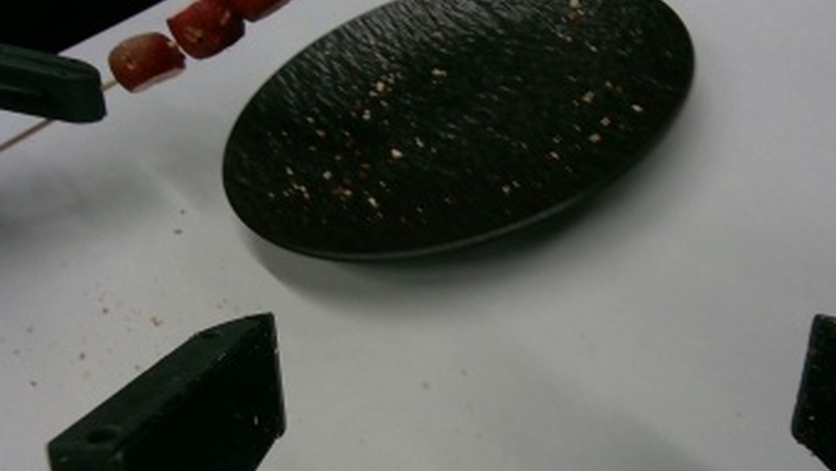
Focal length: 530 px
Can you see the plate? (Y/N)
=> Y
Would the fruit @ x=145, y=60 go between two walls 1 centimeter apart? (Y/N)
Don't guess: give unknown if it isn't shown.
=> N
